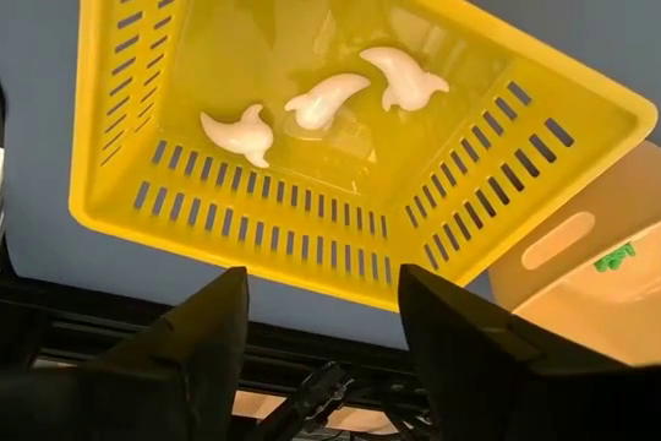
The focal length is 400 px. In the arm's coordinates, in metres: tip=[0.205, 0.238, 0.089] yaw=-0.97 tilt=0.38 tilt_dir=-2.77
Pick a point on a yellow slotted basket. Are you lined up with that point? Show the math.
Yellow slotted basket: at (269, 221)
Going straight down, the gripper lands at: (333, 128)
Offset right in the picture ≈ -0.025 m
Offset up in the picture ≈ -0.028 m
Picture right, in the arm's axes = (cos(yaw), sin(yaw)) = (cos(-0.97), sin(-0.97)) = (0.565, -0.825)
Picture up, in the arm's axes = (-sin(yaw), cos(yaw)) = (0.825, 0.565)
Move = offset right * picture right + offset up * picture up = -0.025 * (0.565, -0.825) + (-0.028) * (0.825, 0.565) = (-0.037, 0.005) m
Target = tip + move = (0.205, 0.238) + (-0.037, 0.005) = (0.168, 0.243) m
Distance to move = sqrt((-0.037)^2 + 0.005^2) = 0.037 m
Lined up (within 0.02 m)? 0.037 >= 0.02, so no
